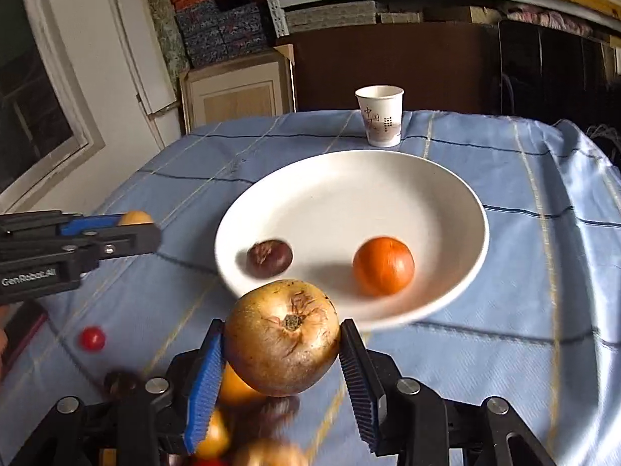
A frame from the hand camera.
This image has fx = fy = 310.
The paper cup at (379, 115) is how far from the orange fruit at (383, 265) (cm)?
It comes to 28.9 cm.
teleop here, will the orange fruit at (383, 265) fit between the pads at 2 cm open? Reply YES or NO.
NO
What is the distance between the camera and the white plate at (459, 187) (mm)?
That's 278 mm.
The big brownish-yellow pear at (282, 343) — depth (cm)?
10.4 cm, roughly.
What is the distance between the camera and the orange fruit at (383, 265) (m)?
The camera is 0.214 m from the orange fruit at (383, 265).
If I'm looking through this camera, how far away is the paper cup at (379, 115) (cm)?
Close to 40.8 cm.
